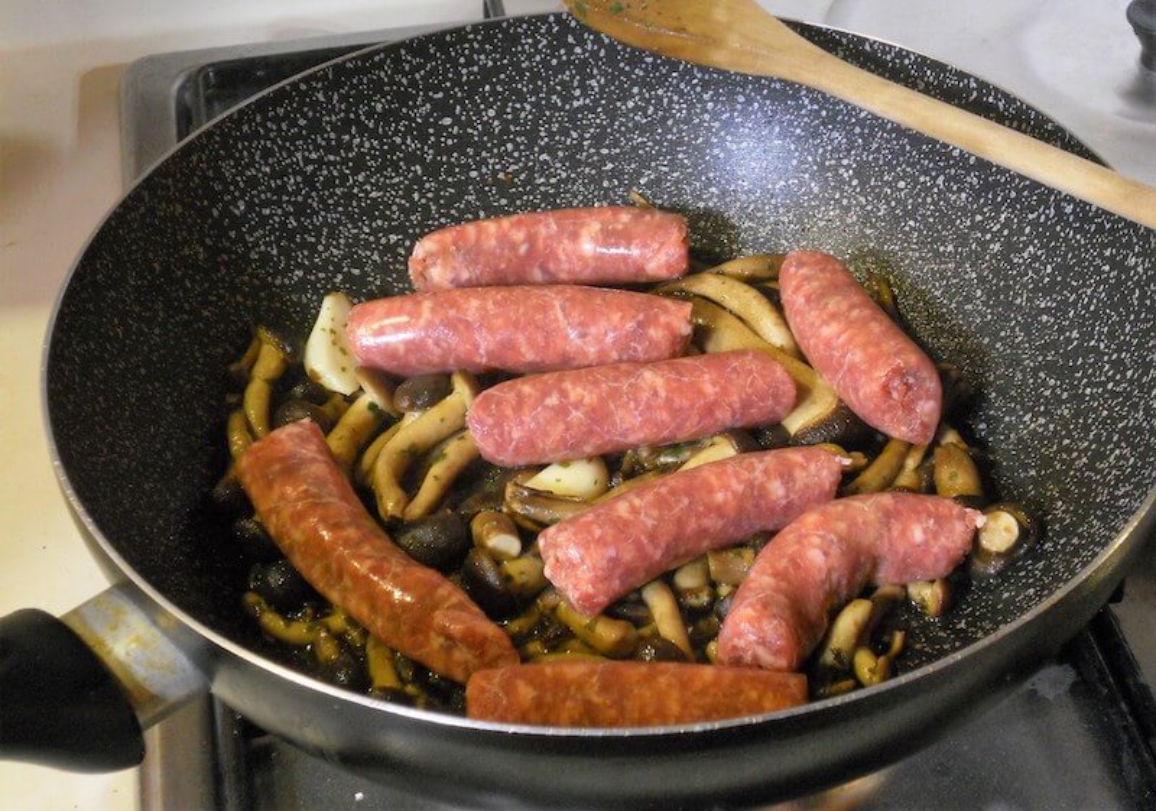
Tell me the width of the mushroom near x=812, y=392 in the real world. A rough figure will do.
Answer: 0.02 m, roughly.
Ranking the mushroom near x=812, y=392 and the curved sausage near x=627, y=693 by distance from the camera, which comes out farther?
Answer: The mushroom, by depth.
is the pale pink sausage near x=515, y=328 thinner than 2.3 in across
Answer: yes
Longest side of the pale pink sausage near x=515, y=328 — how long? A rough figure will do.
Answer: 0.11 m end to end.
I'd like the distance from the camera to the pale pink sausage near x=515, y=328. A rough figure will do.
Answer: I'd say 0.53 m.
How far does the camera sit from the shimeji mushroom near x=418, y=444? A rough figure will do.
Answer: Roughly 0.54 m.
